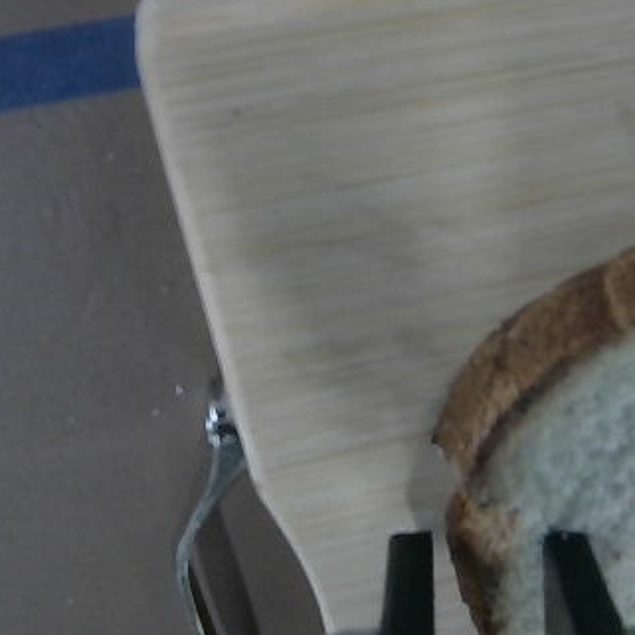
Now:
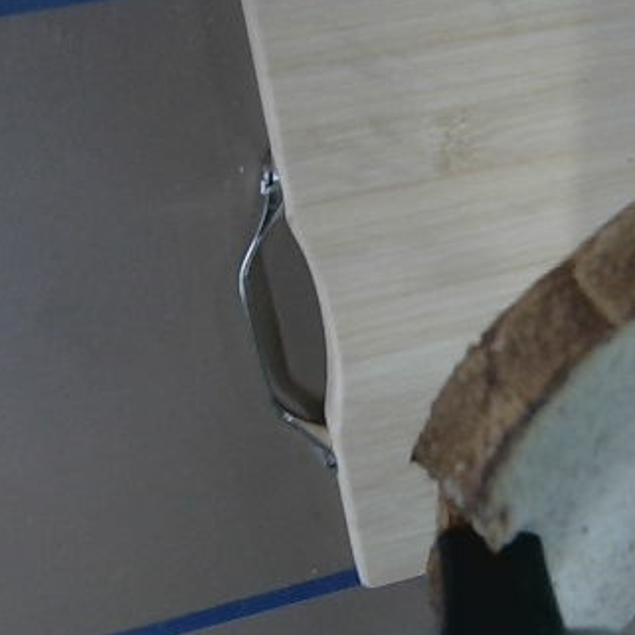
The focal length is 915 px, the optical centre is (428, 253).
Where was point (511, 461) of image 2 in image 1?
moved
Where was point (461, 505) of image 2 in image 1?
moved
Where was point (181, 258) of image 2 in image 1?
[84, 521]
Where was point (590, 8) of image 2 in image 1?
out of view
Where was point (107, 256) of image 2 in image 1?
out of view
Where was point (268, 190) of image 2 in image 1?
[219, 440]
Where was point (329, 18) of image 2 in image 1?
[322, 169]
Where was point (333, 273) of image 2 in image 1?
[333, 557]
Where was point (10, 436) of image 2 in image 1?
out of view
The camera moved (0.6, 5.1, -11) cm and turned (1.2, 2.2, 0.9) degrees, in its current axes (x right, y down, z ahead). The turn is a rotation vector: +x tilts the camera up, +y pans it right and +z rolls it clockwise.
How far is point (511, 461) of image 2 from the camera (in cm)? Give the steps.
In image 1: it moved, so can't triangulate
Depth by eye ≈ 14.1 cm
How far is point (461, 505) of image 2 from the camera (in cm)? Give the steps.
In image 1: it moved, so can't triangulate
Depth by eye ≈ 14.2 cm
